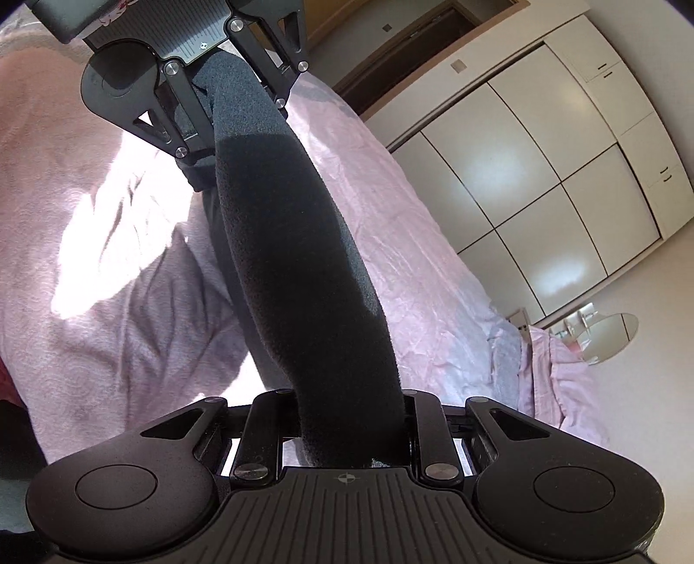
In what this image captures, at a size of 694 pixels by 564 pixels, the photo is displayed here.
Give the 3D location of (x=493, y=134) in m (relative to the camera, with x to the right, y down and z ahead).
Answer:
(1.025, -1.154, 1.835)

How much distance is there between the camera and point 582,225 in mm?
1816

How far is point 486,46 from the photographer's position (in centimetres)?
154.6

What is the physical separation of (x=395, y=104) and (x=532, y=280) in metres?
1.605

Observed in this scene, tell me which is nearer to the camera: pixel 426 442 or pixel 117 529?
pixel 117 529

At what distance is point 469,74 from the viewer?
1.691 meters

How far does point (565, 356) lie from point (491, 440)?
141.4cm

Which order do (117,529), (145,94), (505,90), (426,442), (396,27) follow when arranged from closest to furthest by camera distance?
(117,529), (426,442), (145,94), (505,90), (396,27)

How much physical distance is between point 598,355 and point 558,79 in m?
1.926

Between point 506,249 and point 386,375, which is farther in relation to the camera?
point 506,249

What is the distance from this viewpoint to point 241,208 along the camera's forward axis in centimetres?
8.6

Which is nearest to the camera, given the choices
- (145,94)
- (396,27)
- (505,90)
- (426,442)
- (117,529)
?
(117,529)

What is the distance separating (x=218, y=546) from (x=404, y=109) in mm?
2358

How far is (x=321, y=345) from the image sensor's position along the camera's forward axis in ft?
0.281

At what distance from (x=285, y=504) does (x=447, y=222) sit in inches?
92.32

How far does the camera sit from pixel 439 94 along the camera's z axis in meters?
1.814

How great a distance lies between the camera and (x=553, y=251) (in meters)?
1.973

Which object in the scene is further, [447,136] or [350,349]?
[447,136]

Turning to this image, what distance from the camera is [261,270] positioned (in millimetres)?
86

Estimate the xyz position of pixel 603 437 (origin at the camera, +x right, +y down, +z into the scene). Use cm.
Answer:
(74.6, 38.8, 65.0)

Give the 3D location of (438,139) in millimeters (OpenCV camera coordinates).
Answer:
(652, -1132, 1971)

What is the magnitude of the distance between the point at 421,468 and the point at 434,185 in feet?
7.580

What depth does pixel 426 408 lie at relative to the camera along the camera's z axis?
87 mm
